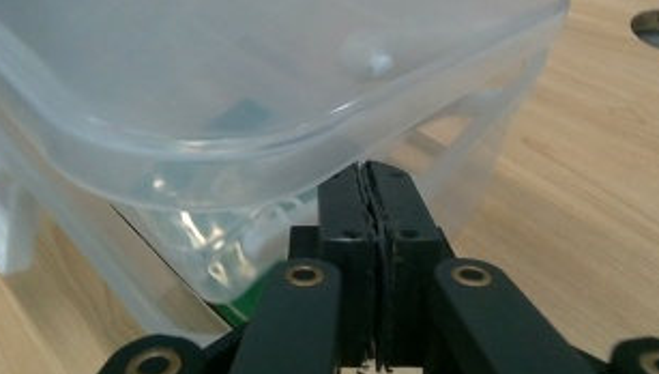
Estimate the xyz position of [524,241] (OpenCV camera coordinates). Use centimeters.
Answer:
(10.2, 2.8, 24.6)

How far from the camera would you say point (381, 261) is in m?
0.080

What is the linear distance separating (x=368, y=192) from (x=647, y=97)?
28.6cm

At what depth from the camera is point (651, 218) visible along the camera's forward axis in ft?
0.813

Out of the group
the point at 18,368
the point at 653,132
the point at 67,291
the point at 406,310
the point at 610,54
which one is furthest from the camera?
the point at 610,54

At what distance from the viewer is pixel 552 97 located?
0.305 metres

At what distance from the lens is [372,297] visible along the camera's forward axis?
3.17 inches

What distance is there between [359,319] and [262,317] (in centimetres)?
2.4

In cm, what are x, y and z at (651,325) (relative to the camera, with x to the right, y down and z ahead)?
(14.7, 6.3, 21.6)

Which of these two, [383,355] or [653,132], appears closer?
[383,355]

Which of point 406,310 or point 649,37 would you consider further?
point 649,37

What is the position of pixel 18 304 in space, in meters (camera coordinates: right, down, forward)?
(-0.165, 0.062, 0.246)

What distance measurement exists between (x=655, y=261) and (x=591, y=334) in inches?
2.17

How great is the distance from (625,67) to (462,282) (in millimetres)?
320

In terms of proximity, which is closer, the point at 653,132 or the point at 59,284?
the point at 59,284

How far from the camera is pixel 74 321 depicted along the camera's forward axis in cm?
23.8

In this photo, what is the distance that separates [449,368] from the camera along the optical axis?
0.229 ft

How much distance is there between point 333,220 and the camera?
8.5 cm

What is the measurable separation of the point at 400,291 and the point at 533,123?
0.822 ft

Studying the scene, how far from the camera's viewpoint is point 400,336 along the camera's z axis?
0.080 metres

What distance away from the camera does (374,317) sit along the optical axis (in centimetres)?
8.1

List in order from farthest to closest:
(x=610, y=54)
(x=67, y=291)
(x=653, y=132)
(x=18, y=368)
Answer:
1. (x=610, y=54)
2. (x=653, y=132)
3. (x=67, y=291)
4. (x=18, y=368)

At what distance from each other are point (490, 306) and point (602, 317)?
7.60 inches
